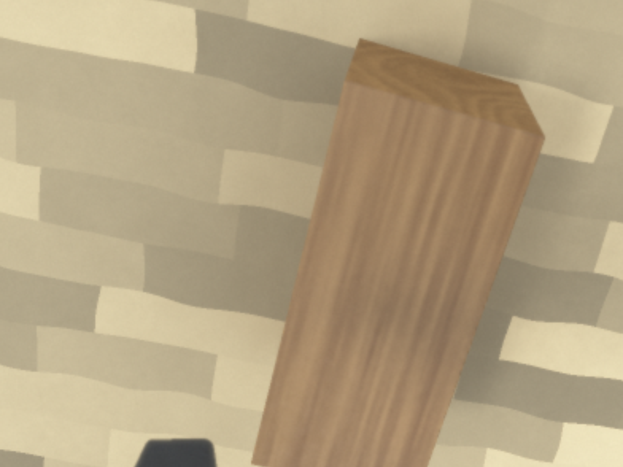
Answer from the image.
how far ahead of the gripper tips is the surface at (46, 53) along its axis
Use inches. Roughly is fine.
5 inches
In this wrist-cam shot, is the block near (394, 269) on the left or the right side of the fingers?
left
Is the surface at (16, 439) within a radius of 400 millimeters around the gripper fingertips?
yes
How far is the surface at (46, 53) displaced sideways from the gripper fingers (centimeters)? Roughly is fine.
10 centimeters to the left
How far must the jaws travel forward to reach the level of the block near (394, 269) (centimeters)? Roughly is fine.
6 centimeters
